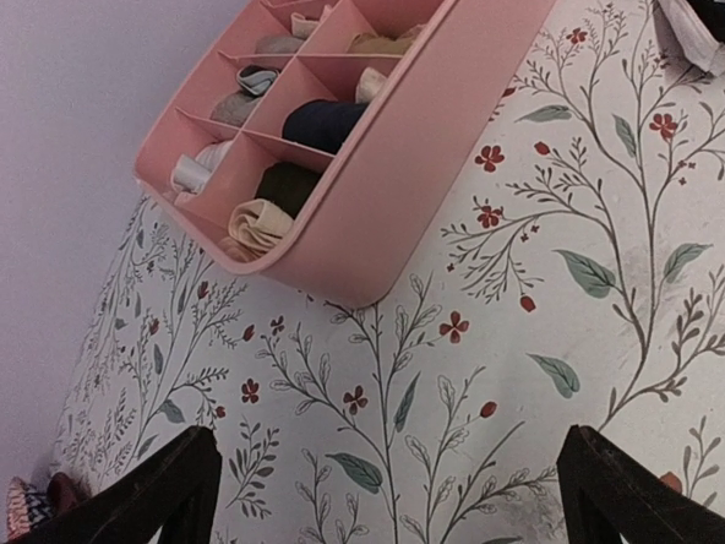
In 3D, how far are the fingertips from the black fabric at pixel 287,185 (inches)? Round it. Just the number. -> 7
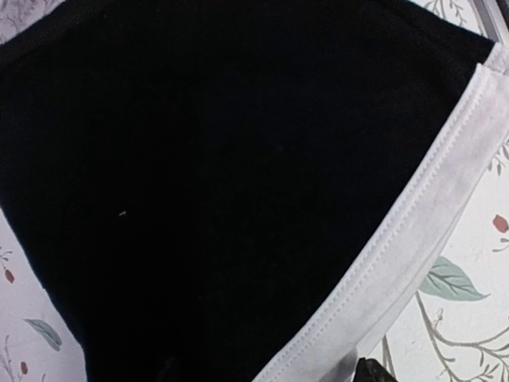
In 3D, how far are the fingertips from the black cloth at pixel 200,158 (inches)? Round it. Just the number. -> 3
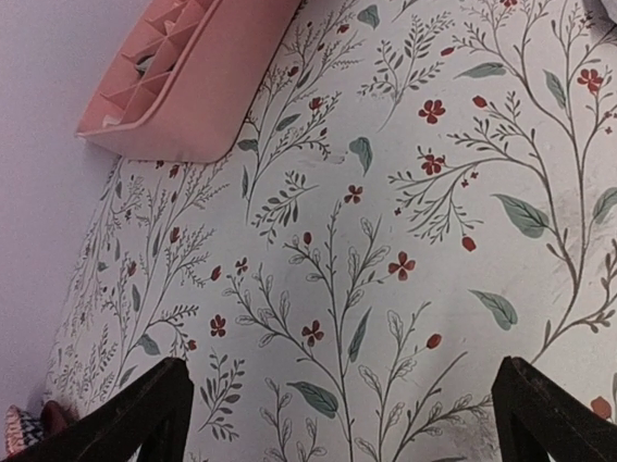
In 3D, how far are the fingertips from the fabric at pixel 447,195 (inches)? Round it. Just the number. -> 5
